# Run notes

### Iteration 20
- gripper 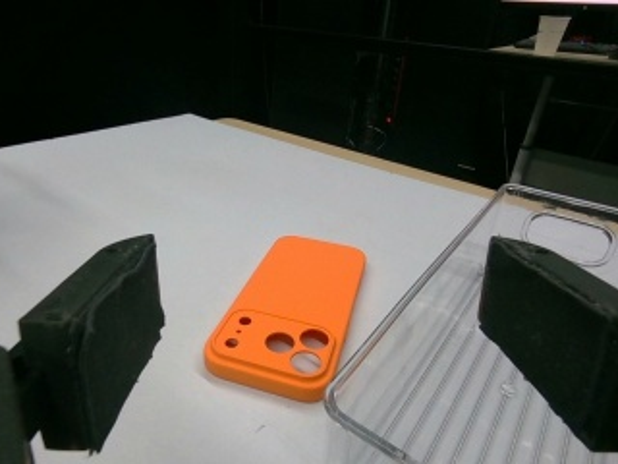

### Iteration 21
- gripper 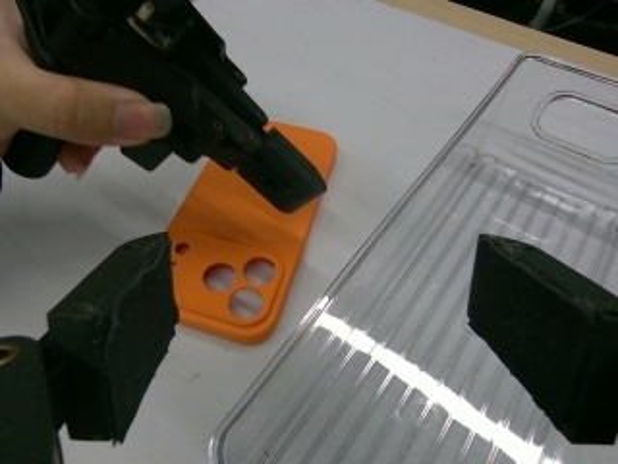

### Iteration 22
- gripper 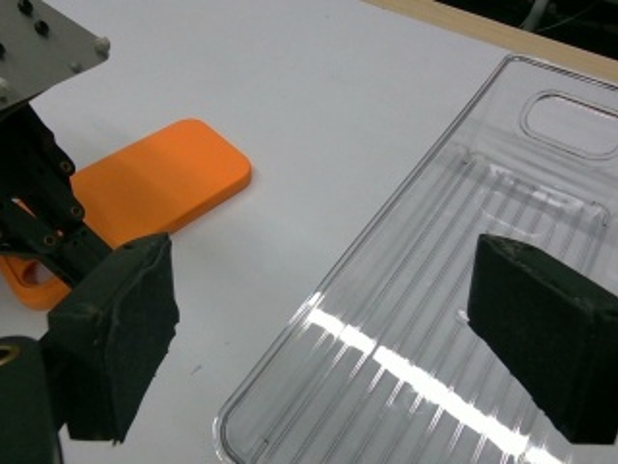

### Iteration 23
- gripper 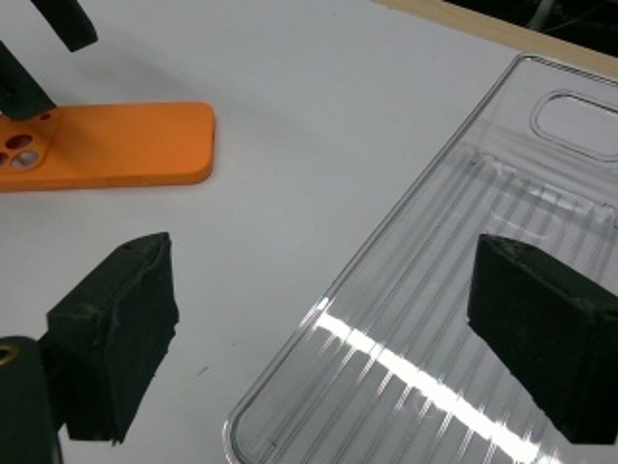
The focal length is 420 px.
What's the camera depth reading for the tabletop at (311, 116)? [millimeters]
316 millimeters
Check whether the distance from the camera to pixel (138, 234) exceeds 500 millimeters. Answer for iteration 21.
no
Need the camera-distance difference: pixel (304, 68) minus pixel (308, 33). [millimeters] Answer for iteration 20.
429 millimeters
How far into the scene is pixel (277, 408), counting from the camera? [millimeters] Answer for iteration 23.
188 millimeters
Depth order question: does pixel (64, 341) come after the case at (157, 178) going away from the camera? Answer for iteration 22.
no
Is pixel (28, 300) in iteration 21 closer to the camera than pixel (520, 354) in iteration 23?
no
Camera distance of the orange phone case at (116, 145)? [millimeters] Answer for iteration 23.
269 millimeters
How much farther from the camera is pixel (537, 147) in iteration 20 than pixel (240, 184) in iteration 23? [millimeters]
1333 millimeters
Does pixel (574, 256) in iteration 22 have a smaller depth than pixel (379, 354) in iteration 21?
no
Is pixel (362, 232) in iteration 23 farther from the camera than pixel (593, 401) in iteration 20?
yes
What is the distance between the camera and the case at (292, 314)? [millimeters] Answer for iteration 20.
265 millimeters
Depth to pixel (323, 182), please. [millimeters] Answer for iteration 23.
275 millimeters
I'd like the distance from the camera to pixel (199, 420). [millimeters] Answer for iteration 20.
207 millimeters
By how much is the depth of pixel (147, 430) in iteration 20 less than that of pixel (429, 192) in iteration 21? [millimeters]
72 millimeters
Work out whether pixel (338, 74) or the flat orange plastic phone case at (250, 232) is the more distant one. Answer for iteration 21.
pixel (338, 74)
